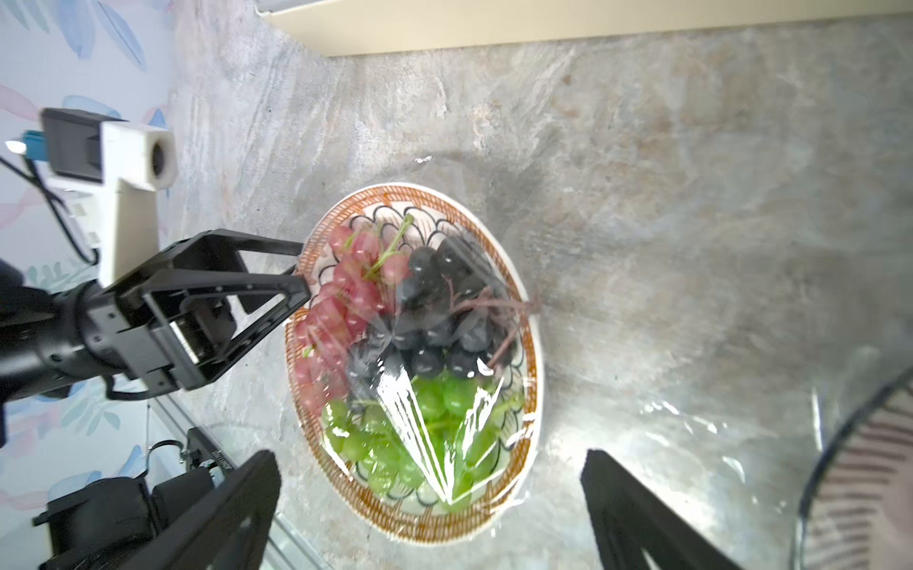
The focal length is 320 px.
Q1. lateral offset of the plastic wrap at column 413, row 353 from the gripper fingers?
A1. left 1.4 cm

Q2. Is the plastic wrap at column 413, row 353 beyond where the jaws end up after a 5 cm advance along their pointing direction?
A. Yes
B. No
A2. A

